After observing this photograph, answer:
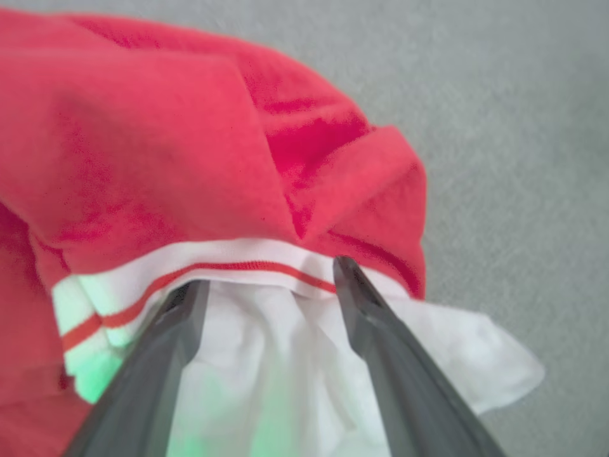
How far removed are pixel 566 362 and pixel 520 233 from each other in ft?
0.265

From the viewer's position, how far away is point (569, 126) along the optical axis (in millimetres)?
242

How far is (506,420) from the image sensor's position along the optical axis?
17.8 centimetres

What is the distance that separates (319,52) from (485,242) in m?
0.153

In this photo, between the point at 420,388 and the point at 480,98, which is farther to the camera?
the point at 480,98

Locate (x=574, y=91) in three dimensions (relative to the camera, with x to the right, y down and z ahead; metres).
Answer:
(0.212, -0.108, 0.256)

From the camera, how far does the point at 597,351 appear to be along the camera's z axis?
0.210 metres

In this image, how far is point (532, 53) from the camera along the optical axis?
25.3cm

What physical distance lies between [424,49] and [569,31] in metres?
0.171

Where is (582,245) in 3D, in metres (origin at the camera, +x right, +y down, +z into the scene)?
(0.184, 0.011, 0.220)

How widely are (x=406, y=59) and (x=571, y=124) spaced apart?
139mm

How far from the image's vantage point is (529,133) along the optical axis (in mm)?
225

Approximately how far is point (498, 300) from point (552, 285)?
1.78 inches

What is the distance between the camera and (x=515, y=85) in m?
0.235

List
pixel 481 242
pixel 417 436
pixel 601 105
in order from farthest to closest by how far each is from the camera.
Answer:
pixel 601 105 > pixel 481 242 > pixel 417 436

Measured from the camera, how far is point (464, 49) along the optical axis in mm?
231

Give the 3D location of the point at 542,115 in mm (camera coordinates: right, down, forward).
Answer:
(170, -81, 234)

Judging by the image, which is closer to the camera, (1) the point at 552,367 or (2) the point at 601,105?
(1) the point at 552,367

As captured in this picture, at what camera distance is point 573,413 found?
0.641 feet

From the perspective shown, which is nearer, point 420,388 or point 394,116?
point 420,388

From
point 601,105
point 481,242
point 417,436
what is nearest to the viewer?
point 417,436

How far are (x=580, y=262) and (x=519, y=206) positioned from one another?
0.059 meters

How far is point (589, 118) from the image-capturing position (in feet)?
0.830
